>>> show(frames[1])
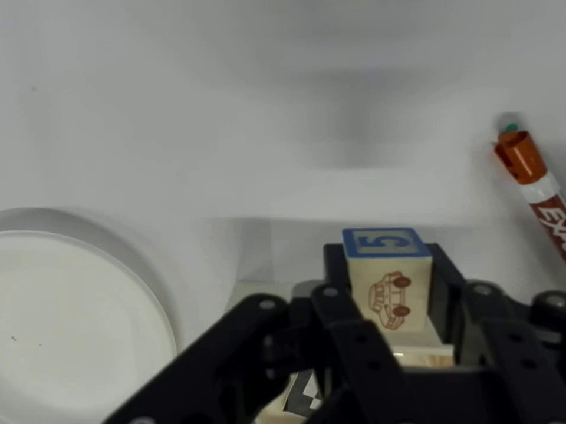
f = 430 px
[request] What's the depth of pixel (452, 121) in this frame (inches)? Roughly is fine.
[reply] Around 9 in
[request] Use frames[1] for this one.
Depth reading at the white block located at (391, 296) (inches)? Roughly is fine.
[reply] Around 6 in
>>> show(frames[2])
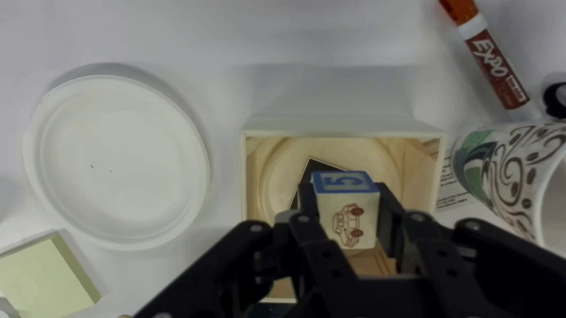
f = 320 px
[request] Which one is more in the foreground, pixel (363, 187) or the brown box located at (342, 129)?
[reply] Pixel (363, 187)
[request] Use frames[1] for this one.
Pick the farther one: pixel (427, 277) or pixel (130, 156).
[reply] Pixel (130, 156)
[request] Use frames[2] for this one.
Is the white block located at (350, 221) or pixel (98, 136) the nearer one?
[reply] The white block located at (350, 221)
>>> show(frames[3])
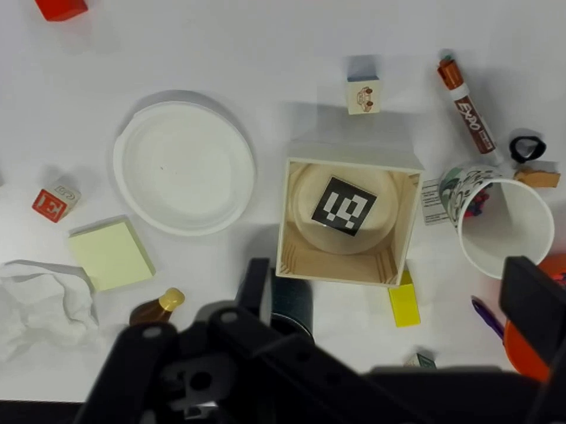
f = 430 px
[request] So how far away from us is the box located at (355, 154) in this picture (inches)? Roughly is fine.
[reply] Around 17 in
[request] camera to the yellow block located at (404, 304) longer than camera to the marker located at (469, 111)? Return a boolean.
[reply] True
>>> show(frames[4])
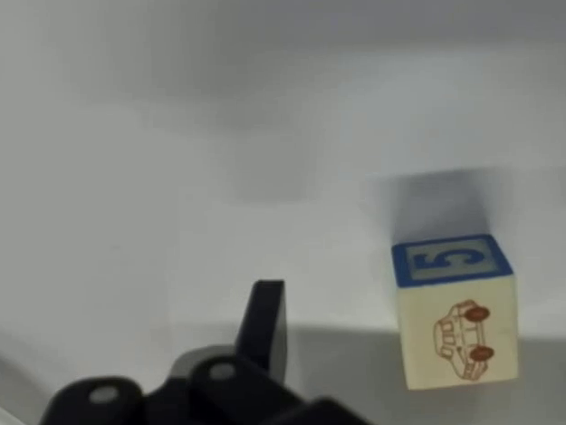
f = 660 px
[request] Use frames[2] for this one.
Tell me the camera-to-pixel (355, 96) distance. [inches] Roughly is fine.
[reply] Around 10 in
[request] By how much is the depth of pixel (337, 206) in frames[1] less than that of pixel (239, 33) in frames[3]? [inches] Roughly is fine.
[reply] 7 in
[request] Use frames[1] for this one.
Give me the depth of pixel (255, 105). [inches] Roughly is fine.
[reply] Around 9 in
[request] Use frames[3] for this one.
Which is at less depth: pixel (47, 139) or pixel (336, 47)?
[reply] Pixel (336, 47)
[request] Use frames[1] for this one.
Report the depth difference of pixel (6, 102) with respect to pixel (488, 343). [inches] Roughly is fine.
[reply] Around 6 in
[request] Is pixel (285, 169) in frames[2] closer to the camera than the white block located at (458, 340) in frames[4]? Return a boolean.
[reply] False
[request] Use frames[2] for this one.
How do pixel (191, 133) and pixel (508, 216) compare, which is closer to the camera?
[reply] Pixel (508, 216)
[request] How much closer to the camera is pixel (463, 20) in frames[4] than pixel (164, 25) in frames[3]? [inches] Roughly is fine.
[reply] 10 in
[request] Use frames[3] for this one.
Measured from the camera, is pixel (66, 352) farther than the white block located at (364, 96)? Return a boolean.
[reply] True
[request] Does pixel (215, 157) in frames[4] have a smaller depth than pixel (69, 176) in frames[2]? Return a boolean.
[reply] True
